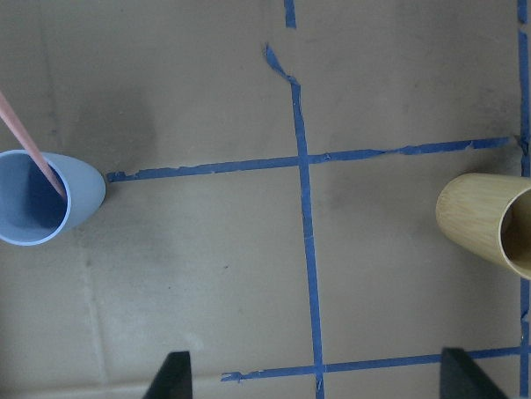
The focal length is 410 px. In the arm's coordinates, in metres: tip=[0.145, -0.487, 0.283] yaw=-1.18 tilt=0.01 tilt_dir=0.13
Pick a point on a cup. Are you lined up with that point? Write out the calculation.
Cup: at (39, 198)
Going straight down, the gripper lands at: (294, 244)
Error right in the image ≈ -0.251 m
Error up in the image ≈ 0.056 m
Image right, in the arm's axes = (cos(yaw), sin(yaw)) = (cos(-1.18), sin(-1.18)) = (0.381, -0.925)
Image up, in the arm's axes = (-sin(yaw), cos(yaw)) = (0.925, 0.381)
Move = error right · image right + error up · image up = -0.251 · (0.381, -0.925) + 0.056 · (0.925, 0.381) = (-0.044, 0.254) m
Target = tip + move = (0.145, -0.487) + (-0.044, 0.254) = (0.101, -0.233) m
Length of the move = √((-0.044)² + 0.254²) = 0.258 m
Lined up (within 0.02 m)? 0.258 ≥ 0.02, so no
